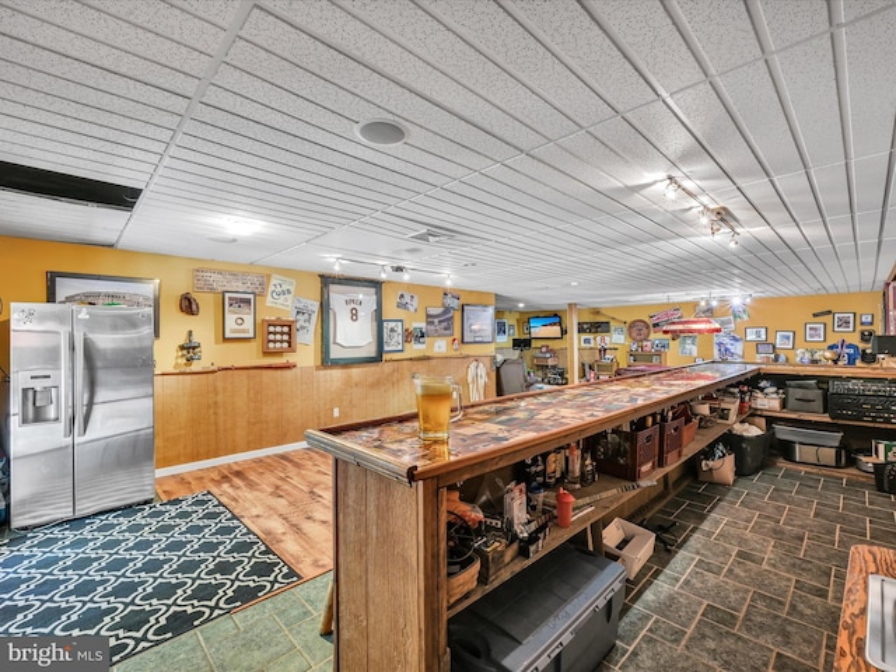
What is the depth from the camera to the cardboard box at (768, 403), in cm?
454.3
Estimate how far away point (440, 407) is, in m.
1.394
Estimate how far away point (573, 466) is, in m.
2.111
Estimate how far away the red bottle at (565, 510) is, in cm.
170.2
